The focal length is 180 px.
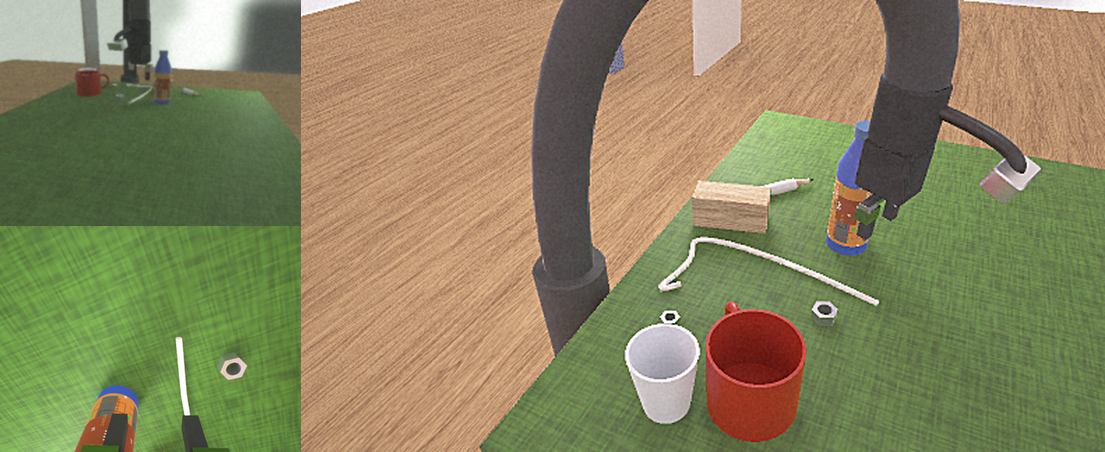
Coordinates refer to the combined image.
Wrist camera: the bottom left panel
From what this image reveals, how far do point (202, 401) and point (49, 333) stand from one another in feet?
0.673

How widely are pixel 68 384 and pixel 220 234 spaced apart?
236 millimetres

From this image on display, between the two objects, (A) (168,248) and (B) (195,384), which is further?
(B) (195,384)

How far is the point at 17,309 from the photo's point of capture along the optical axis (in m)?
0.188

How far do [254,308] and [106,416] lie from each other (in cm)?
18.9

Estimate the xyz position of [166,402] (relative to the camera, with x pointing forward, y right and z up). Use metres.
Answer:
(0.231, 0.021, -0.084)

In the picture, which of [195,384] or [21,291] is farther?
[195,384]

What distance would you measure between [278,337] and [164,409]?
0.162 metres

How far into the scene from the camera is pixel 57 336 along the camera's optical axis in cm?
19.9

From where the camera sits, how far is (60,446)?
10.45 inches

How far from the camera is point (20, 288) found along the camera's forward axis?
0.590 ft

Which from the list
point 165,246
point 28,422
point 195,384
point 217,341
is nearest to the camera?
point 165,246

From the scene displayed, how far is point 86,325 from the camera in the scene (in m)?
0.194

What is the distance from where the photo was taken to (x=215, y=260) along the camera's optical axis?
0.549 ft

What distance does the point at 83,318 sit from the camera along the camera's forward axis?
191mm

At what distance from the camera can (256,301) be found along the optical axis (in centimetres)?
18.1

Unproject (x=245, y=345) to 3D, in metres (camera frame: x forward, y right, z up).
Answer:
(0.199, 0.108, -0.007)
